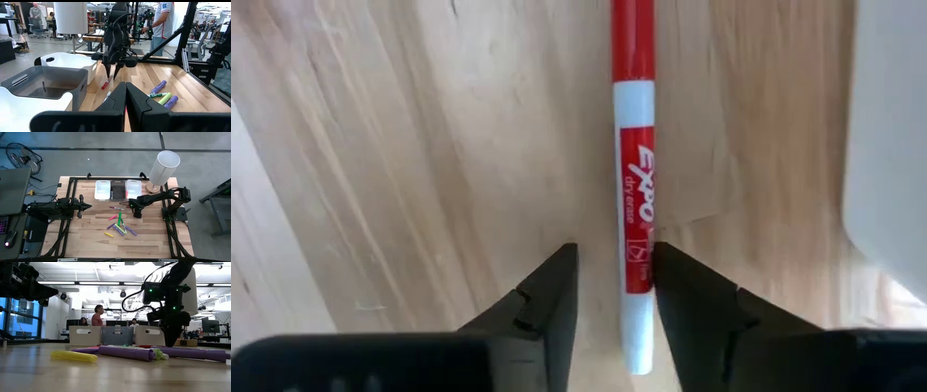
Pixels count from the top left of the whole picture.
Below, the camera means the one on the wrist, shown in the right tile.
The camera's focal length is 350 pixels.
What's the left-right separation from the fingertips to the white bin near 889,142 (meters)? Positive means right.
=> +0.065
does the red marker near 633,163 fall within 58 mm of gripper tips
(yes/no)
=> Yes
